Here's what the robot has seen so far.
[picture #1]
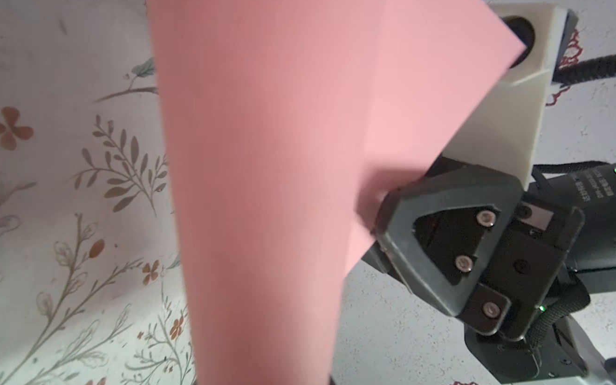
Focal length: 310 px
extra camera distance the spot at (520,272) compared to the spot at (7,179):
8 cm
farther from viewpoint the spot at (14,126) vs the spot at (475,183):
the spot at (475,183)
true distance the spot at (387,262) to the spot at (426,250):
2 cm
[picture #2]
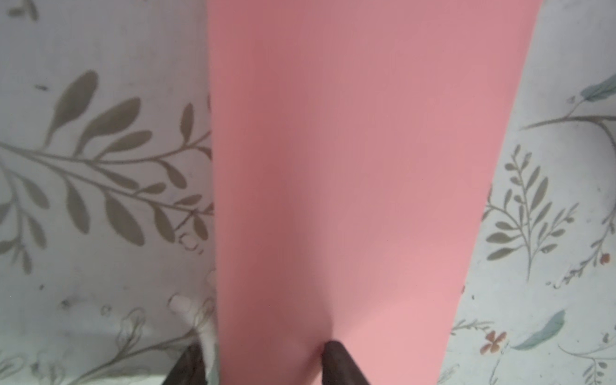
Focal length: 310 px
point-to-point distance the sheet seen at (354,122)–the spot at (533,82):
6 cm
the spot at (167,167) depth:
7 cm
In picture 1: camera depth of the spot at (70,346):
12 cm
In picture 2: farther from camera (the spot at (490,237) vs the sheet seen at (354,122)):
the spot at (490,237)
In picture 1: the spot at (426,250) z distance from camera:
16 cm
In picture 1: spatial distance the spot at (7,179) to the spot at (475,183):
17 cm
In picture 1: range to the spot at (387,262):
17 cm
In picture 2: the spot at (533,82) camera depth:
10 cm
